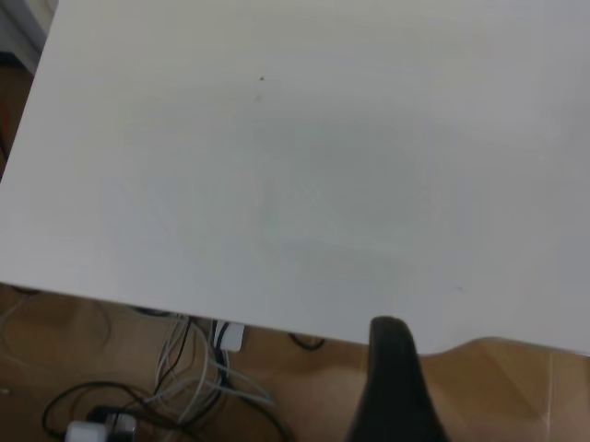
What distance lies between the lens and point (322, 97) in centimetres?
53.7

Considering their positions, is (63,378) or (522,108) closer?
(522,108)

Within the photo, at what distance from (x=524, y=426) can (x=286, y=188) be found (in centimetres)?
89.7

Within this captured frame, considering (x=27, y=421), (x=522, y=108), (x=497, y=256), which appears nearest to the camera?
(x=497, y=256)

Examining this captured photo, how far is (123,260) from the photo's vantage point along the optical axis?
19.70 inches

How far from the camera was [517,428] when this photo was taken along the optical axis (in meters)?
1.146

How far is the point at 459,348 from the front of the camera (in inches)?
19.18

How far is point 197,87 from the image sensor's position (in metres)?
0.542

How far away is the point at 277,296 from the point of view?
0.489 metres

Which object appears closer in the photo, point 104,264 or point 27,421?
point 104,264

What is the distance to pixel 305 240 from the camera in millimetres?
501

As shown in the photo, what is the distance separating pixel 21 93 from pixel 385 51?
1.196 m

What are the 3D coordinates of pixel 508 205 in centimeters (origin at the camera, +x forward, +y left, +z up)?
(50.5, -18.4, 2.0)

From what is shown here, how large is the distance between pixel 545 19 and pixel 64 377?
1.097 meters

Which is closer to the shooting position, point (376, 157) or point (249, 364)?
point (376, 157)

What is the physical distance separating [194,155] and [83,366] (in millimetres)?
841

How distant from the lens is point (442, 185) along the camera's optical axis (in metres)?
0.511

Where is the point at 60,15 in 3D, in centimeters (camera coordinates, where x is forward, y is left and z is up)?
(56.5, 23.9, 21.1)

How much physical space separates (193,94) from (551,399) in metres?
0.995

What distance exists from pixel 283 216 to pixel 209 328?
75.4 centimetres

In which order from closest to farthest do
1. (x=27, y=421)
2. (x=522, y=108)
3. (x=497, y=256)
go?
(x=497, y=256) → (x=522, y=108) → (x=27, y=421)

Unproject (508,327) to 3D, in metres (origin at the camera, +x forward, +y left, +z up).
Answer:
(0.477, -0.174, -0.084)

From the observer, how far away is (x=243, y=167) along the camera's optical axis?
52.0cm
